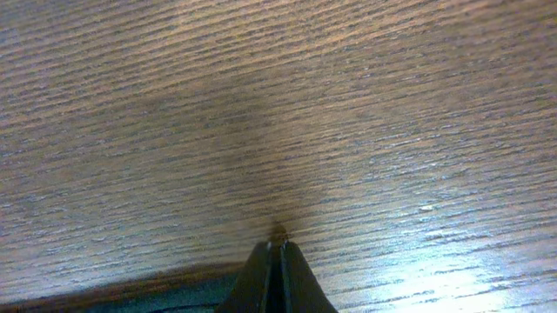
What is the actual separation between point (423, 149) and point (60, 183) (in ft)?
0.42

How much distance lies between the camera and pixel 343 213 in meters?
0.10

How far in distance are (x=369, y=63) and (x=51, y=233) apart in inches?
5.09

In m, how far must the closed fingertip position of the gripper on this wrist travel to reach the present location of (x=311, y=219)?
0.02

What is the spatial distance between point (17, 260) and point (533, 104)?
190 millimetres

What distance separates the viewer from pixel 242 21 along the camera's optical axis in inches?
3.74

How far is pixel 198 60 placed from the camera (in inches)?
3.81

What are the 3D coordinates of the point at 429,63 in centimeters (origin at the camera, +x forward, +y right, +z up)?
(9.2, 5.1, 3.0)

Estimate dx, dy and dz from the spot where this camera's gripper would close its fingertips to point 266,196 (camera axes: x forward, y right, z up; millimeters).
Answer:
(3, -3, 20)

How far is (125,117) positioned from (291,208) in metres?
0.07

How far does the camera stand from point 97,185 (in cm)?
10.1

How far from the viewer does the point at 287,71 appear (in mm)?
95

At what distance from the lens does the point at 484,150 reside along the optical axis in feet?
0.30

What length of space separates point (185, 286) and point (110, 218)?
37 millimetres

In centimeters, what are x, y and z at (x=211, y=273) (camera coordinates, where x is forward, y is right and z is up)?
(10.1, -2.3, -4.2)

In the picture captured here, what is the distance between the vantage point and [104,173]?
10.1cm

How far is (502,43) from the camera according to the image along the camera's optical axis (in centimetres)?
9.1

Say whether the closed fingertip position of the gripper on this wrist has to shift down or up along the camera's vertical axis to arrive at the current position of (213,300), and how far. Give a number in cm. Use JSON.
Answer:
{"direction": "down", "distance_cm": 1.8}

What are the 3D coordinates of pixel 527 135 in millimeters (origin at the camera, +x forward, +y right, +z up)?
(92, 83, 7)

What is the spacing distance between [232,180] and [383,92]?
5.9cm

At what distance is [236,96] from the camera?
9.7cm

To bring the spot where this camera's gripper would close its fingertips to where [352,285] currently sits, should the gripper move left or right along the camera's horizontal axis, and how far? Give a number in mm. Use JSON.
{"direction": "right", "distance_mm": 27}
